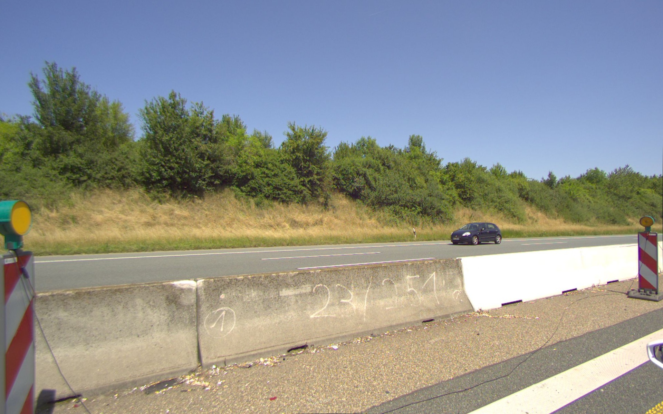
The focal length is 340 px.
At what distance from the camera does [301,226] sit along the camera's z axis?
2689 centimetres

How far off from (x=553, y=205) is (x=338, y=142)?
3367 centimetres

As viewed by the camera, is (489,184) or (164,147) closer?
(164,147)

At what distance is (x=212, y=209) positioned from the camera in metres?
25.2

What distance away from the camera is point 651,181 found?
3149 inches

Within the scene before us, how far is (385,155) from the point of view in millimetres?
36304

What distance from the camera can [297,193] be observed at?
99.7ft

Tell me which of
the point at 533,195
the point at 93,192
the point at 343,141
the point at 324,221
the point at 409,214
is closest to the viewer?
the point at 93,192

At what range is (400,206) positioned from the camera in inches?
1304

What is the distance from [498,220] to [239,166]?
30.2 metres

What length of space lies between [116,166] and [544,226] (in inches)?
1671

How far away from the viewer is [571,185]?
59007 mm

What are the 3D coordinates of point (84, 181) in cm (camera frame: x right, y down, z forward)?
(-1667, -180, 2272)

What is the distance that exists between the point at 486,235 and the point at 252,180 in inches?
720

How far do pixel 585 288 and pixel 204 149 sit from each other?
84.6 feet

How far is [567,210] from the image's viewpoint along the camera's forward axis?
163ft

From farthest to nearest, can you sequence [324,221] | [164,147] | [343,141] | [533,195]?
[533,195]
[343,141]
[324,221]
[164,147]

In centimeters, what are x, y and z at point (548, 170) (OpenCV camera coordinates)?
(3527, -622, 5599)

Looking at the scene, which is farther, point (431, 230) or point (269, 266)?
point (431, 230)

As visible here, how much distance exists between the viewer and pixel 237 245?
20.0m

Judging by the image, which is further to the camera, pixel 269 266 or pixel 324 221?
pixel 324 221

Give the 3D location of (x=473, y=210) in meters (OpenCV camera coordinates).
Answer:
(16.79, 0.11, 40.87)

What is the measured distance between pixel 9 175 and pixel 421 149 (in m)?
45.2
